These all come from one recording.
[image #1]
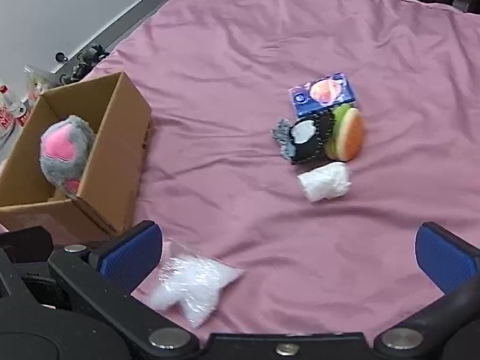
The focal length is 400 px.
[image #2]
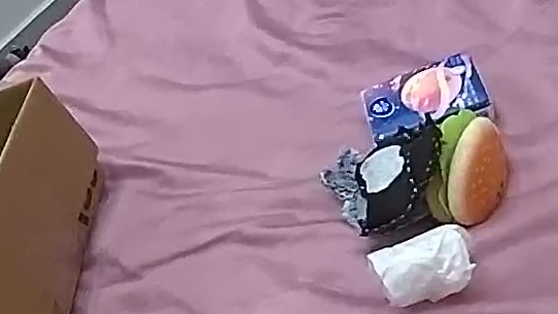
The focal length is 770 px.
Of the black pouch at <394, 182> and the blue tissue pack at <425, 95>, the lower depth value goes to the black pouch.
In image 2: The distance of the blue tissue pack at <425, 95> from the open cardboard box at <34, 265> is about 25cm.
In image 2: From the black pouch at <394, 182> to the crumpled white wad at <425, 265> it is 6cm.
